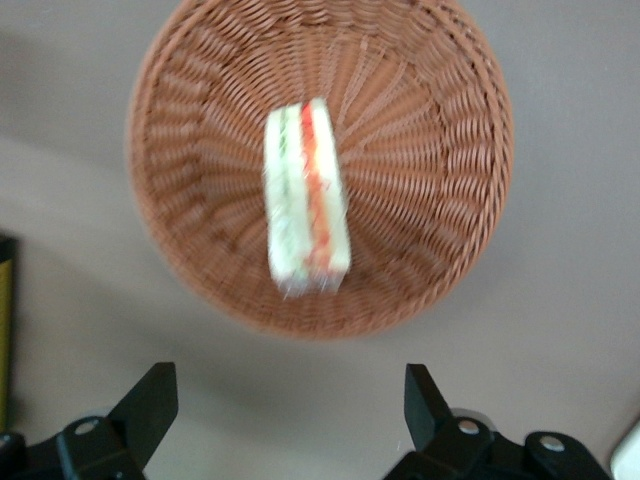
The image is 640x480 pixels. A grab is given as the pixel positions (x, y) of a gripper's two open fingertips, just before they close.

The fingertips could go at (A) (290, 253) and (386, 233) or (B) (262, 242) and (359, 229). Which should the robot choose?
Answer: B

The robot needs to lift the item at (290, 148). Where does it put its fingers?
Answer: [[253, 221], [363, 220]]

